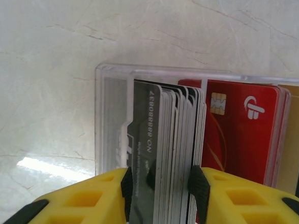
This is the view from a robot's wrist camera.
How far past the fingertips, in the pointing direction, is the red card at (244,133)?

approx. 0.4 inches

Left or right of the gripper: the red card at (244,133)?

right

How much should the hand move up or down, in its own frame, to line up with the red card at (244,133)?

up 0.7 inches

